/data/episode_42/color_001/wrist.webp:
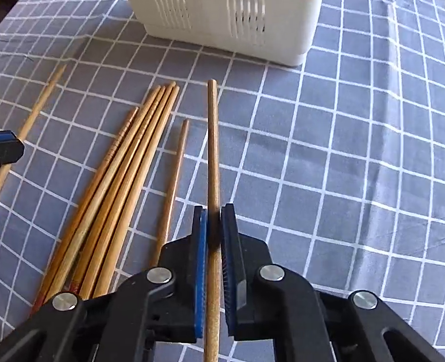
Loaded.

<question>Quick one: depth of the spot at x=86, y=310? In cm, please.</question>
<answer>roughly 7.1 cm</answer>
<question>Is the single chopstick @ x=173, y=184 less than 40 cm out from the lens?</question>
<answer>yes</answer>
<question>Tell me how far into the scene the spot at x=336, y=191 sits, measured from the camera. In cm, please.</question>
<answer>roughly 17.3 cm</answer>
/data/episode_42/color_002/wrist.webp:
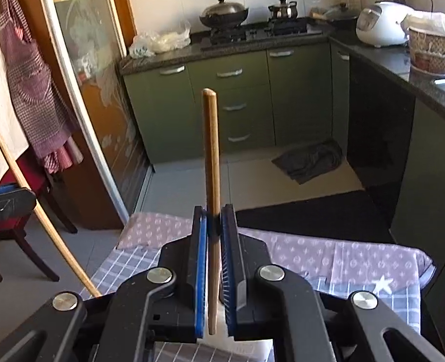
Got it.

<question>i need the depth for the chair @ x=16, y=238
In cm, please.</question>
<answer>roughly 120.0 cm</answer>
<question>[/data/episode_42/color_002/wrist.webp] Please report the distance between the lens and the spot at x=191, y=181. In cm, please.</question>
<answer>roughly 199.7 cm</answer>
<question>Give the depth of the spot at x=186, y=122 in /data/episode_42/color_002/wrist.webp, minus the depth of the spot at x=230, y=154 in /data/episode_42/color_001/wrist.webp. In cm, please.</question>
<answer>169.9 cm</answer>
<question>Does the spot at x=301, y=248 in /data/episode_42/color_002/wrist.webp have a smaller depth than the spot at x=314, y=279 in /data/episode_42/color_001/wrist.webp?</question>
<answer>no</answer>
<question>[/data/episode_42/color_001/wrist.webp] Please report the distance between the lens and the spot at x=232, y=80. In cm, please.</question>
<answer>roughly 20.2 cm</answer>
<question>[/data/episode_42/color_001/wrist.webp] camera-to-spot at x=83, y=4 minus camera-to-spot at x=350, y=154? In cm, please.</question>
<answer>roughly 7.2 cm</answer>
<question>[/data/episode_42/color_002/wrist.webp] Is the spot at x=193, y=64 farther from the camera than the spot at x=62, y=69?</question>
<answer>yes</answer>
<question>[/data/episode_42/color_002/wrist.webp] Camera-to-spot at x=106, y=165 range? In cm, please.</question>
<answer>roughly 142.6 cm</answer>
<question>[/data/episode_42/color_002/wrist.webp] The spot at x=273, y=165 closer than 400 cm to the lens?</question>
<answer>yes</answer>
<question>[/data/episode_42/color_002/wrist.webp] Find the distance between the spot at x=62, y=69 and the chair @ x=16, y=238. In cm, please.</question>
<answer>roughly 83.4 cm</answer>
